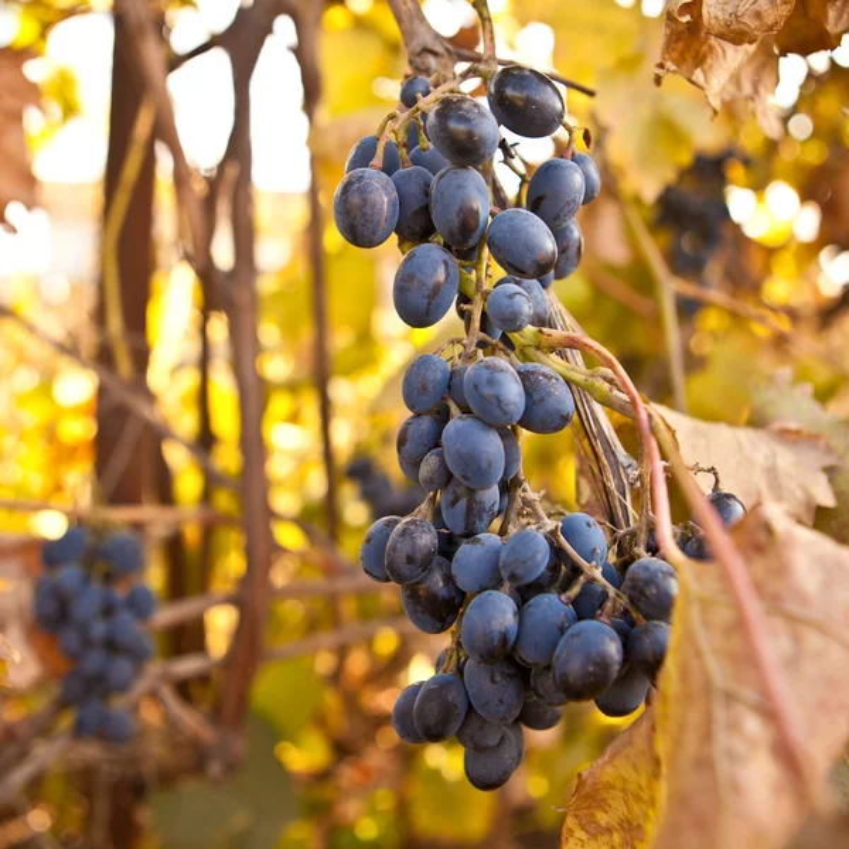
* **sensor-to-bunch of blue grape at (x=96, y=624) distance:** 66.8 cm
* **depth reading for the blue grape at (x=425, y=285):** 35.4 cm
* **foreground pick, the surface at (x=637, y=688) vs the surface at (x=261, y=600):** the surface at (x=637, y=688)
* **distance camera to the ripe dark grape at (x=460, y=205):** 34.8 cm
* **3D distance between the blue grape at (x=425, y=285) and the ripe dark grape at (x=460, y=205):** 2.2 cm
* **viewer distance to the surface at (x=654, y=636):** 33.7 cm
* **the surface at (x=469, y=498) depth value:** 35.6 cm
